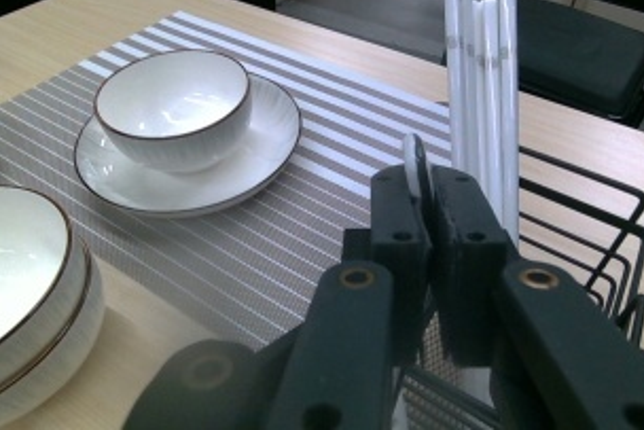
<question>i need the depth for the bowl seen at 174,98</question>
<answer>38.9 centimeters</answer>
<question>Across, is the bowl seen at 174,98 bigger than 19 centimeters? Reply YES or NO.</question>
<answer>NO</answer>
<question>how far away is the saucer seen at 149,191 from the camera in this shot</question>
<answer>37.1 centimeters</answer>
